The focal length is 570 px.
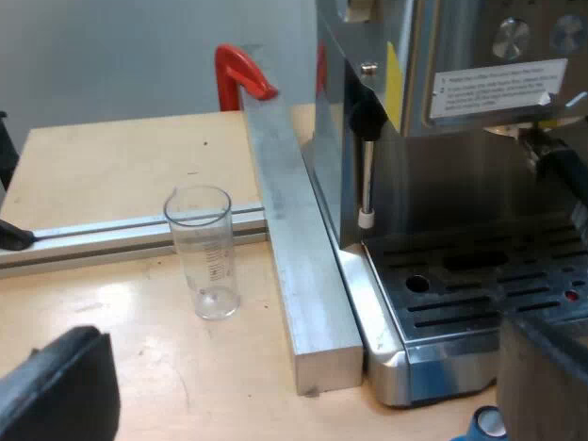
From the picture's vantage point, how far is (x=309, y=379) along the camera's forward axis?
1.387 ft

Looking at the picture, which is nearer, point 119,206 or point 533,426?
point 533,426

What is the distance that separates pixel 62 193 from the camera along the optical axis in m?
0.644

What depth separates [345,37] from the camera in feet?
1.271

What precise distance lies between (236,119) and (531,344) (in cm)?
68.0

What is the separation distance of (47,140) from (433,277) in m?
0.525

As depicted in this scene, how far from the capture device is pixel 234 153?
696mm

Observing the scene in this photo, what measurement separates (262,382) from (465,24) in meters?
0.303

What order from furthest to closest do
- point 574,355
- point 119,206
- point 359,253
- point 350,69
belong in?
point 119,206 → point 359,253 → point 350,69 → point 574,355

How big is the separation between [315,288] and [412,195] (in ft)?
0.353

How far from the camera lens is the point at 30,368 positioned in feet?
0.311

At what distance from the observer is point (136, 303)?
0.515m

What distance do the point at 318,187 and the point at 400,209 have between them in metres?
0.112

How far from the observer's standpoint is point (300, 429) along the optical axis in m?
0.415

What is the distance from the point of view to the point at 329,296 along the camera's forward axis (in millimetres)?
443

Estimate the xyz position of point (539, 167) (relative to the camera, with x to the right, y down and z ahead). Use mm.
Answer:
(142, -31, 332)

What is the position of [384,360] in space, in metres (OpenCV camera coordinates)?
(0.063, 0.098, 0.396)

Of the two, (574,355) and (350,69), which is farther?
(350,69)

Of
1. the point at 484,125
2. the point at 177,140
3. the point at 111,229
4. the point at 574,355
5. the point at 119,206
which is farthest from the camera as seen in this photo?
the point at 177,140

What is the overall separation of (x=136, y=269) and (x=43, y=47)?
0.571 metres

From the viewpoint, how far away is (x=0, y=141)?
0.871 metres

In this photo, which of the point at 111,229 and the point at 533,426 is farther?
the point at 111,229

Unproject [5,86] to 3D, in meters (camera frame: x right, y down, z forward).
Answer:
(-0.477, -0.222, 0.964)
